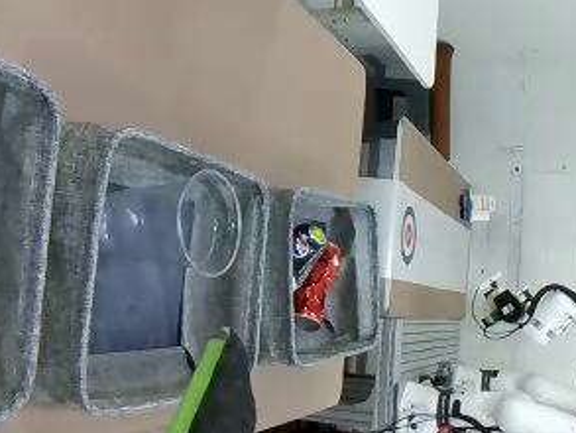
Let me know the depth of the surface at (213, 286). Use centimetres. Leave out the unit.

77.5

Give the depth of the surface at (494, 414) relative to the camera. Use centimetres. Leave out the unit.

203.1

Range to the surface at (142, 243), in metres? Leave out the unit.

0.690

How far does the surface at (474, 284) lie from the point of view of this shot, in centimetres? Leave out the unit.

310.7

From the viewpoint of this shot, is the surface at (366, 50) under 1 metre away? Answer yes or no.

no

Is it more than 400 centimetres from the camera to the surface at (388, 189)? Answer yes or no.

no

